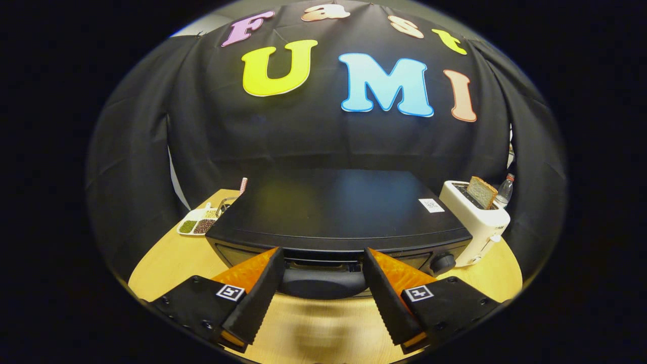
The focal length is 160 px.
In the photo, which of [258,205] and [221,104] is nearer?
[258,205]

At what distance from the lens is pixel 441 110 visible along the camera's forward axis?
1.480 feet

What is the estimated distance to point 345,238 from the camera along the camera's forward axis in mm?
142

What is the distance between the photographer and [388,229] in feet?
0.496

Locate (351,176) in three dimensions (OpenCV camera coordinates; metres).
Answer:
(0.040, -0.015, 0.280)

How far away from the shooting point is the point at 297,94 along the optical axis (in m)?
0.468

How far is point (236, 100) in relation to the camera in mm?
471

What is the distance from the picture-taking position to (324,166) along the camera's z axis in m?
0.580

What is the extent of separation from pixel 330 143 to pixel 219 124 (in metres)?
0.471

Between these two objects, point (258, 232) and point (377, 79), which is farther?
point (377, 79)

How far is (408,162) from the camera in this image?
1.821 ft

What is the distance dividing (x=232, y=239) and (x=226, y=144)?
1.897ft

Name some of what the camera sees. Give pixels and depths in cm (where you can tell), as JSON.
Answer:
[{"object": "toaster oven", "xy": [336, 215], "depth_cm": 17.8}, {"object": "table", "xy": [304, 328]}, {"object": "door handle", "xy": [322, 283]}]

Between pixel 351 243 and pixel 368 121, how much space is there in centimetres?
49.0

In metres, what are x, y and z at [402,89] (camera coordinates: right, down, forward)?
(0.264, -0.386, 0.435)

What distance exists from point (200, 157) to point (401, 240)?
821mm

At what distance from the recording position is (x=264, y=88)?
1.480 ft

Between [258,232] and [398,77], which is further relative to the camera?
[398,77]
